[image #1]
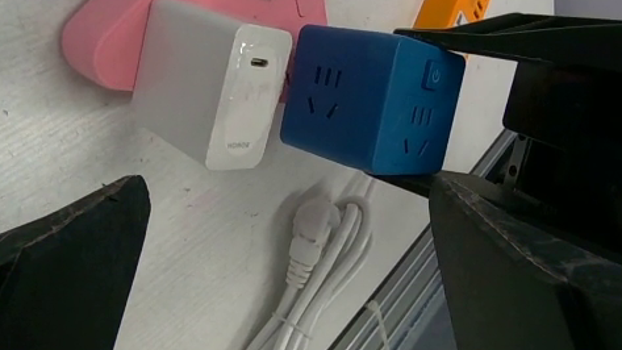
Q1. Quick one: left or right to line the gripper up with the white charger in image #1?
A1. left

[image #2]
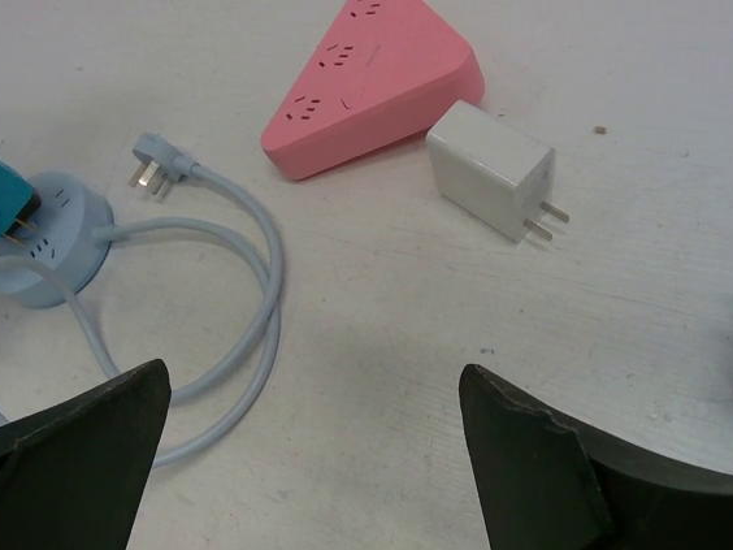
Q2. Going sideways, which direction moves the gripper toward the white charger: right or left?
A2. right

